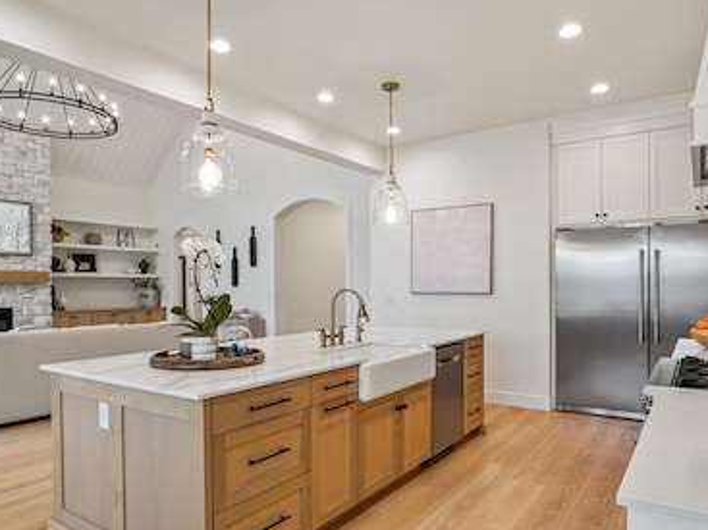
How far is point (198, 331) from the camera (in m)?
2.520
